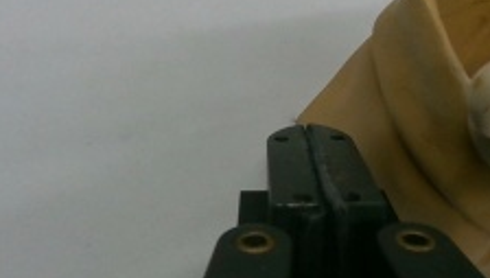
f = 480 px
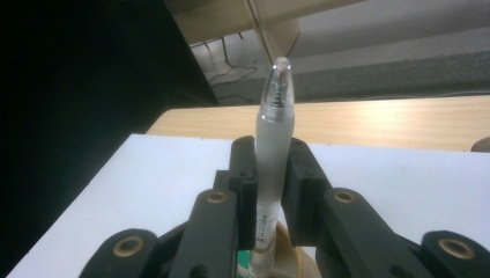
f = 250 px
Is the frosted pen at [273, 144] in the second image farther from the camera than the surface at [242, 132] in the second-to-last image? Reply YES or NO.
NO
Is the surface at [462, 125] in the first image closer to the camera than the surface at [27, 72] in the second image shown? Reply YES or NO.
YES
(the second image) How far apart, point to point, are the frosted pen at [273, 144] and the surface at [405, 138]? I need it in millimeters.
264 millimetres
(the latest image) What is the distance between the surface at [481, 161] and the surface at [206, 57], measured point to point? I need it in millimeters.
2465 millimetres
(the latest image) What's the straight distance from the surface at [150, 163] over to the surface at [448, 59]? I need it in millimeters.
1515 millimetres
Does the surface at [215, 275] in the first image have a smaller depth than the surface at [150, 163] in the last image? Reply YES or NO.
YES
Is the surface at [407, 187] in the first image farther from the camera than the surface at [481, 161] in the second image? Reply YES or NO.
NO
